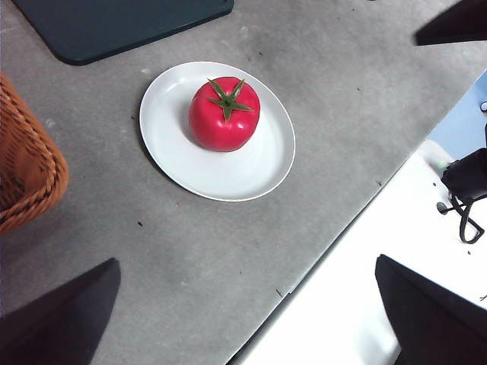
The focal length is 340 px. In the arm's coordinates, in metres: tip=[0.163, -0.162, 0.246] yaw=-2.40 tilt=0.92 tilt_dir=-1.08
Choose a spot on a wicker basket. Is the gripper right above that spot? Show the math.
Wicker basket: pixel (34, 176)
Where the gripper would land: (174, 336)
Error right in the image ≈ -0.131 m
Error up in the image ≈ 0.110 m
Image right, in the arm's axes = (cos(yaw), sin(yaw)) = (cos(-2.40), sin(-2.40)) = (-0.737, -0.675)
Image up, in the arm's axes = (-sin(yaw), cos(yaw)) = (0.675, -0.737)
Move = error right * image right + error up * image up = -0.131 * (-0.737, -0.675) + 0.110 * (0.675, -0.737) = (0.171, 0.007) m
New position = tip + move = (0.163, -0.162) + (0.171, 0.007) = (0.334, -0.155) m
Length of the move = sqrt(0.171^2 + 0.007^2) = 0.171 m
Lined up (within 0.02 m)? 0.171 >= 0.02, so no
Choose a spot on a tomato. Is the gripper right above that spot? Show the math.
Tomato: pixel (225, 106)
Where the gripper would land: (174, 336)
Error right in the image ≈ 0.021 m
Error up in the image ≈ 0.213 m
Image right, in the arm's axes = (cos(yaw), sin(yaw)) = (cos(-2.40), sin(-2.40)) = (-0.737, -0.675)
Image up, in the arm's axes = (-sin(yaw), cos(yaw)) = (0.675, -0.737)
Move = error right * image right + error up * image up = 0.021 * (-0.737, -0.675) + 0.213 * (0.675, -0.737) = (0.128, -0.171) m
New position = tip + move = (0.163, -0.162) + (0.128, -0.171) = (0.291, -0.333) m
Length of the move = sqrt(0.128^2 + (-0.171)^2) = 0.214 m
Lined up (within 0.02 m)? 0.214 >= 0.02, so no
